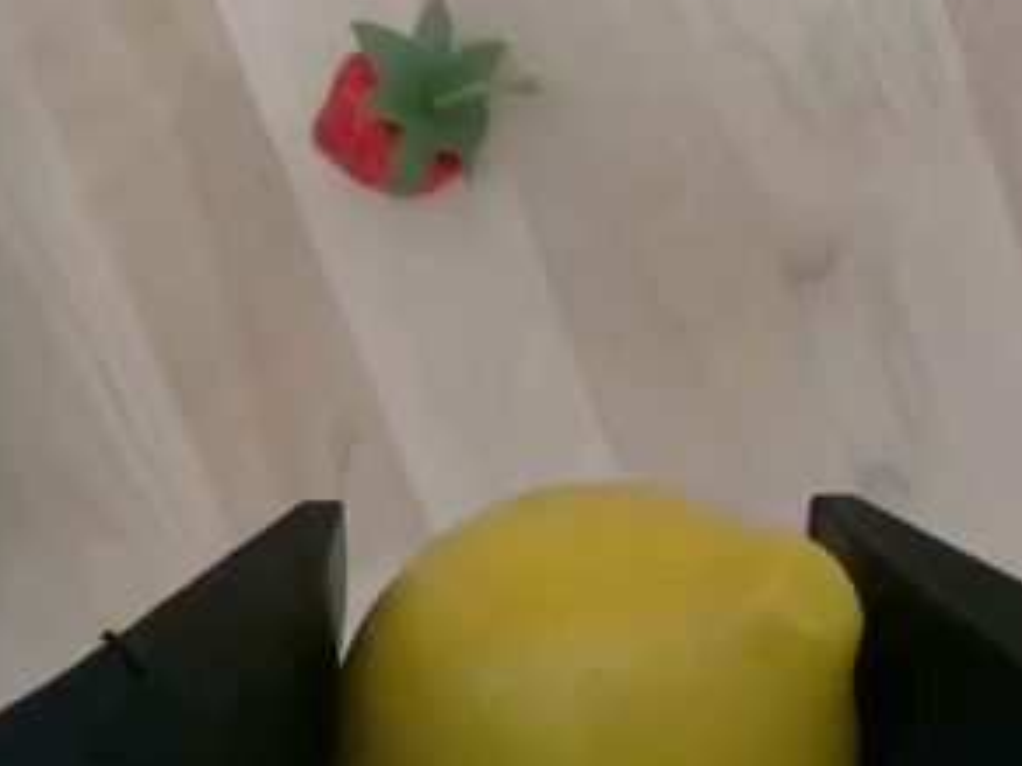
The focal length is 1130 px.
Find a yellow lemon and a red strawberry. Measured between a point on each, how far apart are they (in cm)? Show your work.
Yellow lemon: pixel (596, 732), depth ≈ 7.8 cm
Red strawberry: pixel (404, 120), depth ≈ 21.4 cm
Difference across the image ≈ 7.3 cm
Depth difference = 21.4 - 7.8 = 13.6 cm
Distance = sqrt(difference across the image^2 + depth difference^2) = sqrt(7.3^2 + 13.6^2) = 15.4 cm
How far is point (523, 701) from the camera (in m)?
0.080
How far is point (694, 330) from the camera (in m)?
0.242
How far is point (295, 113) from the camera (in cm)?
24.8
